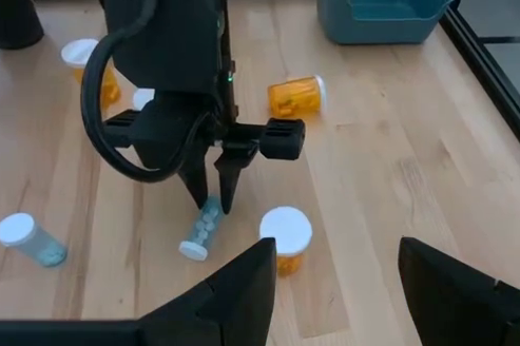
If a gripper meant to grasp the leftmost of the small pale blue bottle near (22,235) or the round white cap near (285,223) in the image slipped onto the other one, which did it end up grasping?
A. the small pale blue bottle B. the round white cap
B.
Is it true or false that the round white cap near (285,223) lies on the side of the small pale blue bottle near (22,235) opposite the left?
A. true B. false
A.
